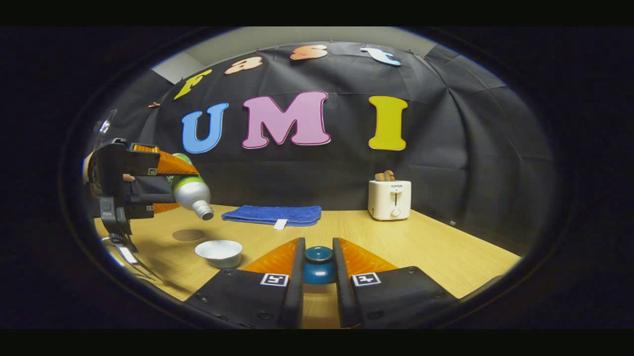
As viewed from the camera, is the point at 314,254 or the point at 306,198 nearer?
the point at 314,254

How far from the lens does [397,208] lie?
0.42m

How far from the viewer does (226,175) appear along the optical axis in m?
0.64

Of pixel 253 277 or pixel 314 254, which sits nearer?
pixel 253 277

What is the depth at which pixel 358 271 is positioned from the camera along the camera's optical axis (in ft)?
0.26

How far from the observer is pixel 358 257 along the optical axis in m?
0.10

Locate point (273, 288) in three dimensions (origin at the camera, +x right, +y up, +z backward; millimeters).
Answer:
(-21, -58, -57)

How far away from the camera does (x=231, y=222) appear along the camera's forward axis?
0.47m

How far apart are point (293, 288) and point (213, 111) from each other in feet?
2.71

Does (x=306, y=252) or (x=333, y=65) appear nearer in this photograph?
(x=306, y=252)

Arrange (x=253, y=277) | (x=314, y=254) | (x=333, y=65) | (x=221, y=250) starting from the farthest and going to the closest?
(x=333, y=65)
(x=221, y=250)
(x=314, y=254)
(x=253, y=277)

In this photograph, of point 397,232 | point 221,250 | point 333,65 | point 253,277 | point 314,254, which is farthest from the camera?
point 333,65

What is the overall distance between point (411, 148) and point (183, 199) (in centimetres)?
71.6

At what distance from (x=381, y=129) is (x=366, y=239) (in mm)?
450

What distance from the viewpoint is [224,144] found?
601 mm

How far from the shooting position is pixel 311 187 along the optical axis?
63.7 cm

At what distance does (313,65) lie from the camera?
544 millimetres

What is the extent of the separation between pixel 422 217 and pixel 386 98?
0.54 m

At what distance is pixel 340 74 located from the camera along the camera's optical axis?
53.5cm

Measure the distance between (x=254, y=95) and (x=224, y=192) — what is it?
53.4 cm

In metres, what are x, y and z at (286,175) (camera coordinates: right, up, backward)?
(-0.127, 0.031, -0.630)

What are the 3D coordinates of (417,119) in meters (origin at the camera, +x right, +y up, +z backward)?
(0.418, 0.296, -0.517)

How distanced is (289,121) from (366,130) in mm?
308
